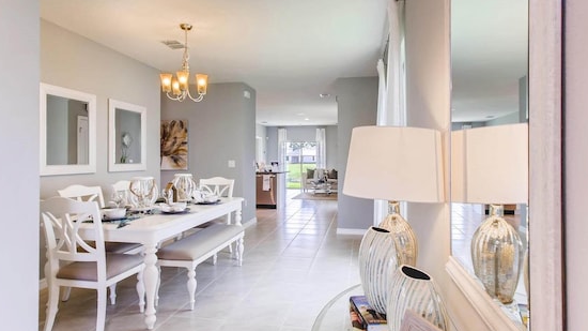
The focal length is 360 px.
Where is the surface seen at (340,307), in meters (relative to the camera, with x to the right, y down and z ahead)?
(0.18, 0.55, 1.43)

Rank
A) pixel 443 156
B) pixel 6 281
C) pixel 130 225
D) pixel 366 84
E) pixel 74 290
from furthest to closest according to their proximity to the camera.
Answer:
pixel 366 84 > pixel 74 290 > pixel 130 225 > pixel 6 281 > pixel 443 156

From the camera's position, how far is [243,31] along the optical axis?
365 centimetres

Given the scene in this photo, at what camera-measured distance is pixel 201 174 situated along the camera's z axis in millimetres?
6183

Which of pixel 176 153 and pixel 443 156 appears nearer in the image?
pixel 443 156

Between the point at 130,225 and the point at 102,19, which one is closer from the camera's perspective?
the point at 130,225

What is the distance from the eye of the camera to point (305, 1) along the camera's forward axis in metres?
2.96

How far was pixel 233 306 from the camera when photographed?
2.94 meters

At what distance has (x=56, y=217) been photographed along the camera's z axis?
266 centimetres

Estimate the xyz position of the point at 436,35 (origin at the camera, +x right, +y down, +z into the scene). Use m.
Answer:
(0.59, -0.53, 1.48)

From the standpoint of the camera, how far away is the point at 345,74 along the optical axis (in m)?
5.52

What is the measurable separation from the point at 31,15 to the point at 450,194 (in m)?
1.97

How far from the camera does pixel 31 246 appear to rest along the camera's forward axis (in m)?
1.69

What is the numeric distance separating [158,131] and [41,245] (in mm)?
2295

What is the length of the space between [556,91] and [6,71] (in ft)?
6.35

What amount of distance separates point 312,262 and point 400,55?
2485mm

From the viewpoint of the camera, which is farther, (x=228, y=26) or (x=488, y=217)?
(x=228, y=26)

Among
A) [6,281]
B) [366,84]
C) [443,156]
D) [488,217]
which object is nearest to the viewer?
[488,217]

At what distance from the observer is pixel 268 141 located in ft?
48.7

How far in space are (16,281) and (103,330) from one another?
3.13ft

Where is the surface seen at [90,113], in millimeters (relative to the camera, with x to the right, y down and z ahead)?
(-2196, -566, 3903)

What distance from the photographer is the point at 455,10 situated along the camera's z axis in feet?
3.85

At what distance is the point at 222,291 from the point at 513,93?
9.99 ft
